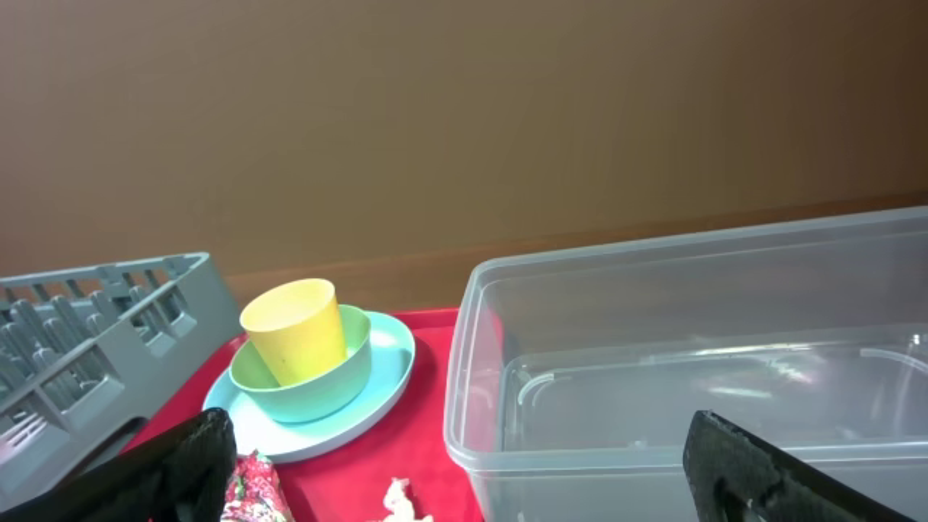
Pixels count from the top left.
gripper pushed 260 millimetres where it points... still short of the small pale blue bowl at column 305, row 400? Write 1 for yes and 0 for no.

0

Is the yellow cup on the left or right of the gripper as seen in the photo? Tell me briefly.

Left, no doubt.

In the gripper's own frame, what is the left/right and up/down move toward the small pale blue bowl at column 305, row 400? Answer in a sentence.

It's 117 millimetres to the left and 171 millimetres down in the gripper's frame.

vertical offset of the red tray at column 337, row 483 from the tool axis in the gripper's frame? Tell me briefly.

Move 199 millimetres down.

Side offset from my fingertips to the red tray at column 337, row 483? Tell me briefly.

84 millimetres to the left, more or less.

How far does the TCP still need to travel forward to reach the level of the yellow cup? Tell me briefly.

Roughly 226 millimetres ahead of the tips.

